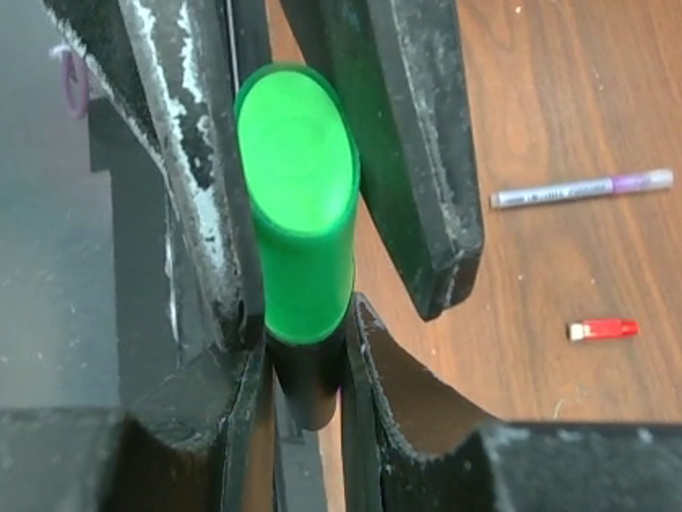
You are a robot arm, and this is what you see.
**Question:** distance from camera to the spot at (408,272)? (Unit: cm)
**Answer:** The camera is 6.8 centimetres from the spot at (408,272).

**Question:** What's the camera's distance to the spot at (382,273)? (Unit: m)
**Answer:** The depth is 0.464 metres.

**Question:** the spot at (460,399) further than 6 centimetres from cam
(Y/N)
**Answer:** Y

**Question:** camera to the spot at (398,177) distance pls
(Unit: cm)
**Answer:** Maybe 6.4 centimetres.

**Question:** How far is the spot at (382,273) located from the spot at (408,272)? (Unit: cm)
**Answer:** 39.7 centimetres or so.

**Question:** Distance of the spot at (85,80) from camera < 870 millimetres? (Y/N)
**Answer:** Y

